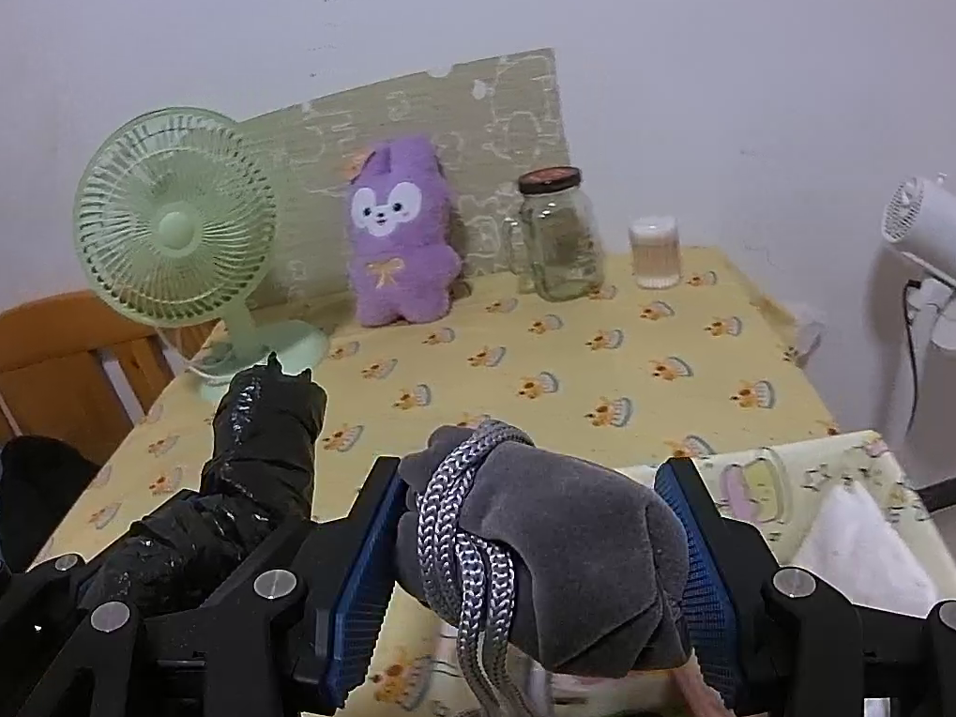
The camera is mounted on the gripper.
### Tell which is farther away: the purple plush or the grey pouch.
purple plush

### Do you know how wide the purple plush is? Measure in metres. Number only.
0.117

